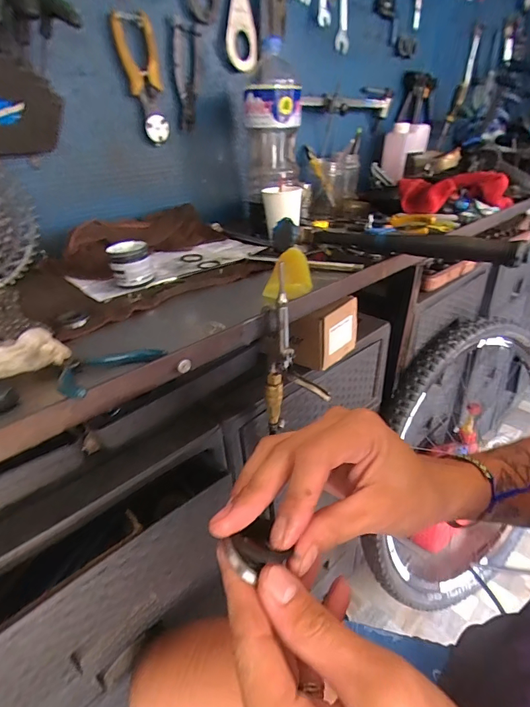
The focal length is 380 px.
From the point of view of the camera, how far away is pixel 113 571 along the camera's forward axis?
0.346 metres

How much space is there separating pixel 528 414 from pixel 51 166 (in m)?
1.832

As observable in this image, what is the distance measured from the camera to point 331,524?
206 millimetres

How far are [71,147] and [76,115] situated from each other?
4.5 cm

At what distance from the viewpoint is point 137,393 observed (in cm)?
31.8

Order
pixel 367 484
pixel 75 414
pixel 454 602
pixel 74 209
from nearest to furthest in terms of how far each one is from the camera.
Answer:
pixel 367 484 → pixel 75 414 → pixel 74 209 → pixel 454 602

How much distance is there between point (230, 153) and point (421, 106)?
2.678ft

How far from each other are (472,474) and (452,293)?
0.632 metres

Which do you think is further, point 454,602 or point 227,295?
point 454,602

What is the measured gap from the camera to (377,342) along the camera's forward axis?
0.648m

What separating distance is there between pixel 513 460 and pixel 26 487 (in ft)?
1.441

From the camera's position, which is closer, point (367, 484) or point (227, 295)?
point (367, 484)

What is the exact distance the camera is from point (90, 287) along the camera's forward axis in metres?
0.526

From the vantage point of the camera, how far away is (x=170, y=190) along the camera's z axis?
716mm

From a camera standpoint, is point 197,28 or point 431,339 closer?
point 197,28

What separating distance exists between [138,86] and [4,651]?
718 mm

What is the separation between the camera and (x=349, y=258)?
22.39 inches

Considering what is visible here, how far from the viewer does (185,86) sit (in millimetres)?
645

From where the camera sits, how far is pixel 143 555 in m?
0.364

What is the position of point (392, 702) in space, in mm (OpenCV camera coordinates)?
(49, 135, 145)

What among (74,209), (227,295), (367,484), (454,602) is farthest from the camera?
(454,602)

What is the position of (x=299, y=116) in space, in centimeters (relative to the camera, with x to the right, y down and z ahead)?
(5.9, -41.4, 65.5)

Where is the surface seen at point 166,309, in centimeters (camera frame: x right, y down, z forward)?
(-12.0, -5.4, 45.9)
